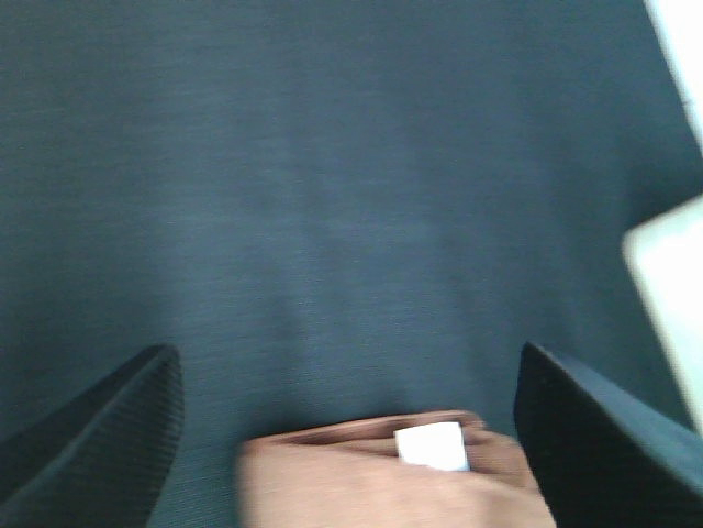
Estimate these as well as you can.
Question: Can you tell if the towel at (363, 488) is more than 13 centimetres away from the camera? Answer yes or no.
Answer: Yes

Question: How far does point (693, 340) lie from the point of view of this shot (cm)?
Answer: About 46.1 centimetres

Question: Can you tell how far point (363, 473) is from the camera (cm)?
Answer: About 30.0 centimetres

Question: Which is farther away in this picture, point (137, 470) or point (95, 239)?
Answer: Point (95, 239)

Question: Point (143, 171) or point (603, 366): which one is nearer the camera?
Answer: Point (143, 171)

